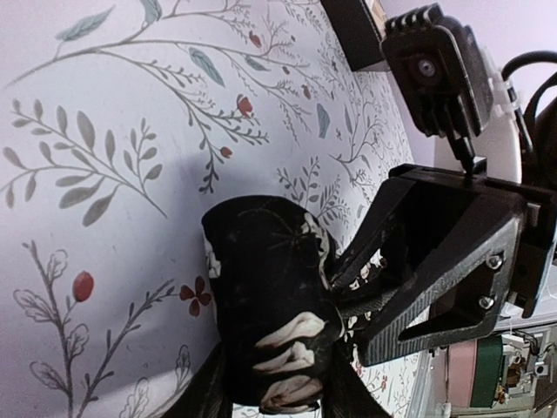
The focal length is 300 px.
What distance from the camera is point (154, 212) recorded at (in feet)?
0.284

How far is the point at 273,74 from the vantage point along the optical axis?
0.164m

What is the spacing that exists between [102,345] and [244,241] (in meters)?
0.050

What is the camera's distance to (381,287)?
0.446 feet

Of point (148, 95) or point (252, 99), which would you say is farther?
point (252, 99)

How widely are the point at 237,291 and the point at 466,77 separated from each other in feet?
0.345

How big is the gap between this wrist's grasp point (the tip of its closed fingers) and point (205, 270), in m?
0.038

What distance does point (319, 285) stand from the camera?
8.6 cm

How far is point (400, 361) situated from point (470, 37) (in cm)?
31.4

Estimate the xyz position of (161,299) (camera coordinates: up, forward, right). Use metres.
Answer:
(-0.029, 0.082, -0.035)

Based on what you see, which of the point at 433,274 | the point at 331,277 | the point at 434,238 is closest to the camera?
the point at 433,274

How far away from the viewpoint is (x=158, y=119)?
0.306ft

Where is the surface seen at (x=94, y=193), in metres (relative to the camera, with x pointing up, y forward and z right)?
(0.003, 0.071, -0.050)

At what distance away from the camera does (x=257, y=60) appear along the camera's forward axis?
0.151 metres

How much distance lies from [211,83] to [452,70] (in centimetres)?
9.7

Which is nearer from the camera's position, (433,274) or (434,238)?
(433,274)

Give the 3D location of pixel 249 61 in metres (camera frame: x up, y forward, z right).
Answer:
(0.076, 0.146, -0.014)

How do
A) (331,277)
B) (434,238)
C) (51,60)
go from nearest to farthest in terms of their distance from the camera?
(51,60), (331,277), (434,238)

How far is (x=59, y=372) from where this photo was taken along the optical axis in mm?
52

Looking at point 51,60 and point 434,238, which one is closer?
point 51,60

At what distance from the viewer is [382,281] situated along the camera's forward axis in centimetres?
14.1

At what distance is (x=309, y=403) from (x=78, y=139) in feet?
0.328

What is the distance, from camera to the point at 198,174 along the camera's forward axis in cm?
10.5

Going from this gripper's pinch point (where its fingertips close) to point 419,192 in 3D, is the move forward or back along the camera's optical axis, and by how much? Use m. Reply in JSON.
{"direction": "forward", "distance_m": 0.037}

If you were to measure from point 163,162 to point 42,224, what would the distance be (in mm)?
45

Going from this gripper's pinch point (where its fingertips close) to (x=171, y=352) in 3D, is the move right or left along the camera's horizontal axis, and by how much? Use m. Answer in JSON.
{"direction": "left", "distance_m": 0.033}

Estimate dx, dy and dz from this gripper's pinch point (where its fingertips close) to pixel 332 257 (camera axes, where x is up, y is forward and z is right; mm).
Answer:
(29, 30, 24)
